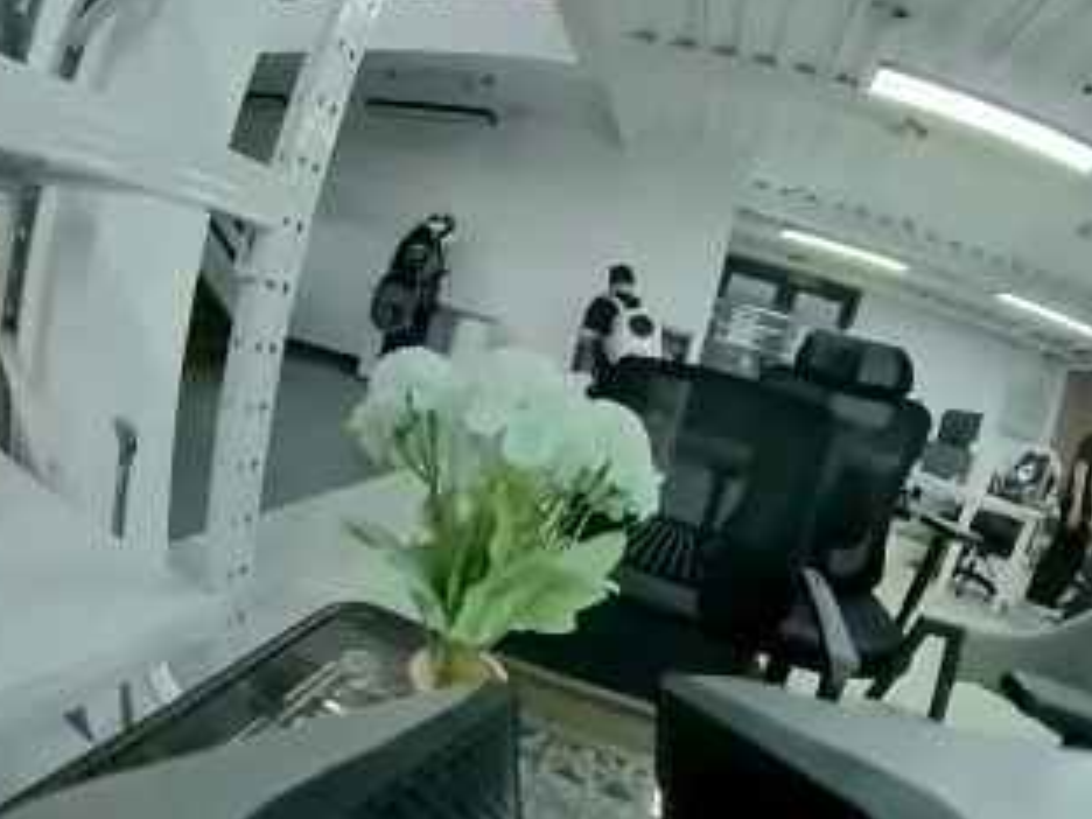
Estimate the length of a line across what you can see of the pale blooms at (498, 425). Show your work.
Actual size ≈ 13.6 cm
Edge pixels: (360, 407), (644, 445)
Size in pixels = √((644 - 360)² + (445 - 407)²) = 287 px
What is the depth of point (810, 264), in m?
3.984
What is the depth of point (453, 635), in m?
0.229
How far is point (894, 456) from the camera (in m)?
1.356
